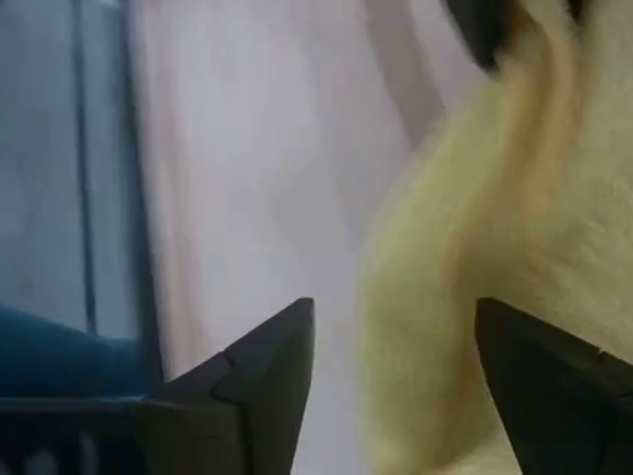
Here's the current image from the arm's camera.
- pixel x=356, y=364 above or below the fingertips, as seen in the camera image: Below.
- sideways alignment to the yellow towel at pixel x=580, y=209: Right by 4.8 centimetres.
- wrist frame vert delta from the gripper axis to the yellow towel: Up by 2.5 centimetres.
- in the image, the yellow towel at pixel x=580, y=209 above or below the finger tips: Above.
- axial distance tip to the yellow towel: 0.9 centimetres.
